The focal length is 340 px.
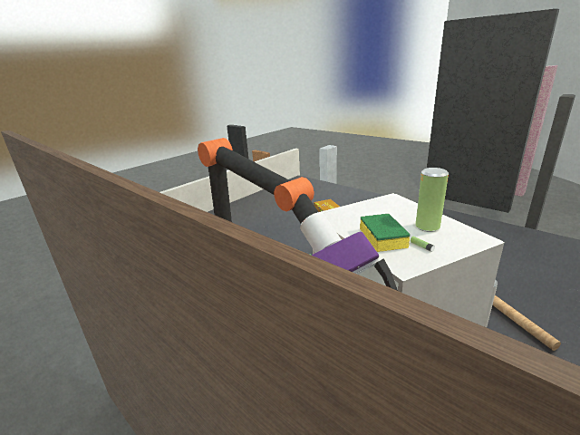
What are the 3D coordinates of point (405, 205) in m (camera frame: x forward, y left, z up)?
(0.891, -0.303, 0.032)

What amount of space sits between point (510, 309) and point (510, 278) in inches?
7.44

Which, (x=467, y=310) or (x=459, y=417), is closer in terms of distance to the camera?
(x=459, y=417)

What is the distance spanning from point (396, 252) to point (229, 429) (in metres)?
0.430

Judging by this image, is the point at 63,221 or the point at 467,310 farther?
the point at 63,221

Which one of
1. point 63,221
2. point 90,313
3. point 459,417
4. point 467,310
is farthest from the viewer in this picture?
point 90,313

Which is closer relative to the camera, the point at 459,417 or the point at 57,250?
the point at 459,417

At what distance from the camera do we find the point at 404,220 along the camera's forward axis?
0.810 meters

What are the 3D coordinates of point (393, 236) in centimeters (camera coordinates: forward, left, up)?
(67.7, -20.7, -3.9)

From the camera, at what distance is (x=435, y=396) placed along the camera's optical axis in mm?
215

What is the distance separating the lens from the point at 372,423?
26.9cm

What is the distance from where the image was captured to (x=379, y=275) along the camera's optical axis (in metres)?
1.036

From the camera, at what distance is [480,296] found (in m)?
0.733

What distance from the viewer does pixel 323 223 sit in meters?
0.637

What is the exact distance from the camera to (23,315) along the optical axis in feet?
6.493

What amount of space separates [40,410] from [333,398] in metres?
1.687

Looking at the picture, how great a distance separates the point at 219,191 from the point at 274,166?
103.5cm

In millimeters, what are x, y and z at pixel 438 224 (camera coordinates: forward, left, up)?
(743, -324, -15)

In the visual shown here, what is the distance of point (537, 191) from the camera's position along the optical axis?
181.9 centimetres

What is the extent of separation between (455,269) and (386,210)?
0.833ft

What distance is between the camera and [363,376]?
10.10 inches

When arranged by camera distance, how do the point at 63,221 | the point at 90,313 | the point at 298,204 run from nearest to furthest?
the point at 298,204, the point at 63,221, the point at 90,313

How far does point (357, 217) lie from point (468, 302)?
0.993 ft
